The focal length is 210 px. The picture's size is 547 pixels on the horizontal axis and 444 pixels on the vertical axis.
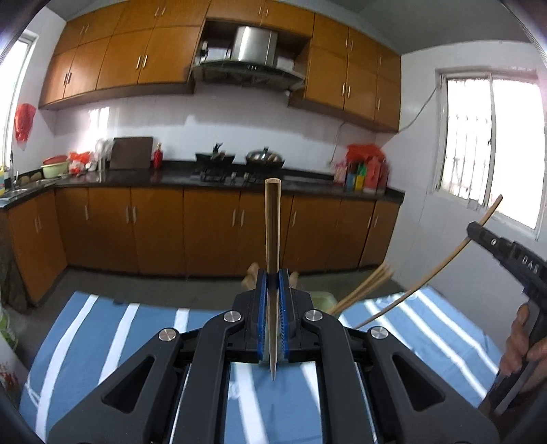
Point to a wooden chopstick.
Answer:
(272, 232)

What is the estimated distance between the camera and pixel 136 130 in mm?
1479

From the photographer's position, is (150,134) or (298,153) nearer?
(150,134)

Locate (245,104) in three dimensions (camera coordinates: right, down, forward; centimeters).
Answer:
(-24.2, -106.2, 168.9)

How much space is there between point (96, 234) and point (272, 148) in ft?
5.544

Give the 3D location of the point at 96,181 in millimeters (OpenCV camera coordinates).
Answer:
(-1230, -282, 1076)

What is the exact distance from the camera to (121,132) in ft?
4.694

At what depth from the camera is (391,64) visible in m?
1.500

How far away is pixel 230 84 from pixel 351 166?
4.706 feet

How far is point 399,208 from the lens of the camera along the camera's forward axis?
1.844 metres

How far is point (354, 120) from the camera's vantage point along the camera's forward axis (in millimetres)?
1840

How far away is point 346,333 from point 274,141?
77.65 inches

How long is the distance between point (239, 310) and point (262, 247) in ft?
4.885

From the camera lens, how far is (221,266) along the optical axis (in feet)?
5.018

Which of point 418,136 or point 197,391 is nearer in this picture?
point 197,391

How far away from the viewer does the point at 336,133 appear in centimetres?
200.7

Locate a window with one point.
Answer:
(489,143)

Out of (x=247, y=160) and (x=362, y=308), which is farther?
(x=247, y=160)

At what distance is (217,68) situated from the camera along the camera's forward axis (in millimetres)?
1166
